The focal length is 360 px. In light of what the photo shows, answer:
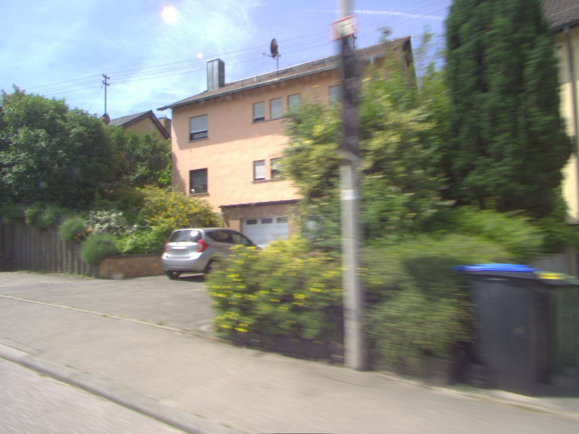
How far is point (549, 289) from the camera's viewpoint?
11.0 ft

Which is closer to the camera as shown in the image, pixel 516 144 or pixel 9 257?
pixel 516 144

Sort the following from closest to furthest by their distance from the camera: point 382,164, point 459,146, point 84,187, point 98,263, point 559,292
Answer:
point 559,292 → point 382,164 → point 459,146 → point 98,263 → point 84,187

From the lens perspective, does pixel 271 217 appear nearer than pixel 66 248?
No

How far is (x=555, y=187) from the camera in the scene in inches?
247

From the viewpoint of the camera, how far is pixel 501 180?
598 cm

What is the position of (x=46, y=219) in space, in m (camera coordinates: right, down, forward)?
(-7.68, 0.09, 11.40)

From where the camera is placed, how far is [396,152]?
5413mm

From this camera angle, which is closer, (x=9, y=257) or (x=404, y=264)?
(x=404, y=264)

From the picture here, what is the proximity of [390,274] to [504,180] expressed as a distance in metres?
3.44

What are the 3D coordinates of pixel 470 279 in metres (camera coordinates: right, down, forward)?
(1.67, 0.55, 3.24)

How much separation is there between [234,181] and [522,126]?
45.0 feet

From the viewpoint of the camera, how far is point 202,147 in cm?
1899

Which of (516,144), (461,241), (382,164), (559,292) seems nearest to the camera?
(559,292)

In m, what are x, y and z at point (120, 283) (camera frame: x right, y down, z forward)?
(-4.48, 1.69, 9.48)

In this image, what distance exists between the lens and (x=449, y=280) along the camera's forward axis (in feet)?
11.6

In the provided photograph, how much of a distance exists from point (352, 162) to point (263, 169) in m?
14.0

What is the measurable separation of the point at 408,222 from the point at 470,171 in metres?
2.38

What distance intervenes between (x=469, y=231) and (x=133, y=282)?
8.35 m

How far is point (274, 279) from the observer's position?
4347 millimetres

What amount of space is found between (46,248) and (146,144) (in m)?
9.08

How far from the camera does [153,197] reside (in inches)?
553

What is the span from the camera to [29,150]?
475 inches
